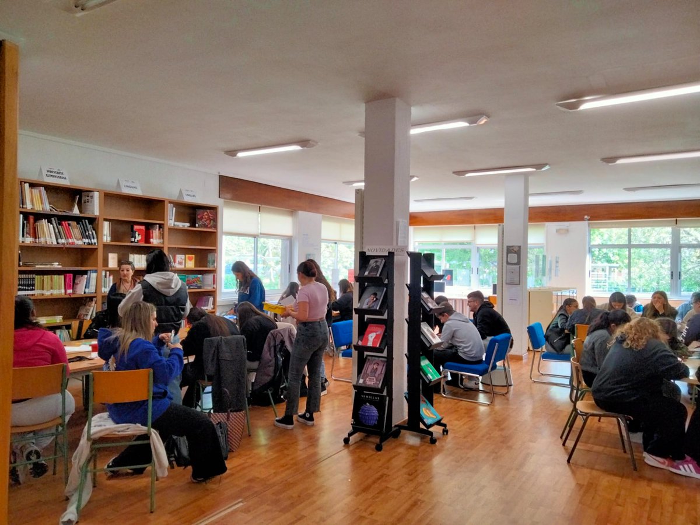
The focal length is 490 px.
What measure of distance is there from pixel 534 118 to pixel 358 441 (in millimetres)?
3508

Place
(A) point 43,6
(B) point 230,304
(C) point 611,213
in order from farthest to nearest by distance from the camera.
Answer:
(C) point 611,213 > (B) point 230,304 > (A) point 43,6

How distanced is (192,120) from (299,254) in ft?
15.9

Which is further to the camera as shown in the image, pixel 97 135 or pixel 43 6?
pixel 97 135

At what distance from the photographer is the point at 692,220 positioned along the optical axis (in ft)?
33.4

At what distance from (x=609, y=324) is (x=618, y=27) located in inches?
93.8

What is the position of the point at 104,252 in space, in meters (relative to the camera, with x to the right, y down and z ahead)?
(-3.24, -0.13, 6.52)

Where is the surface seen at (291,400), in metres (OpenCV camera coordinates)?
(-0.52, 1.24, 4.45)

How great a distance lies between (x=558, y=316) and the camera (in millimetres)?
6371

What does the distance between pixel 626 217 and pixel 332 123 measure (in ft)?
26.8

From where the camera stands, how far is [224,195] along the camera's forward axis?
826cm

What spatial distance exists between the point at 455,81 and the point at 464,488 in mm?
3033

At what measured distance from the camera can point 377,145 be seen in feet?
14.4

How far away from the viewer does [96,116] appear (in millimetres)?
5102

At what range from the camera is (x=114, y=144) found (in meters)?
6.35

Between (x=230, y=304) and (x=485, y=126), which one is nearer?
(x=485, y=126)

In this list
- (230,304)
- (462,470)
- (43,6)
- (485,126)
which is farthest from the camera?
(230,304)

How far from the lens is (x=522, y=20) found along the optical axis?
2.94 metres

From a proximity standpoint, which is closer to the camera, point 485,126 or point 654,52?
point 654,52

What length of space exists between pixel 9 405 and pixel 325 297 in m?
2.46

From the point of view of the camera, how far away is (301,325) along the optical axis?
4.51 meters

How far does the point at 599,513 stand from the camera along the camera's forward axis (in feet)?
9.89

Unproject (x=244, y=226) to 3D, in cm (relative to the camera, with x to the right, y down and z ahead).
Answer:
(-189, -65, 882)
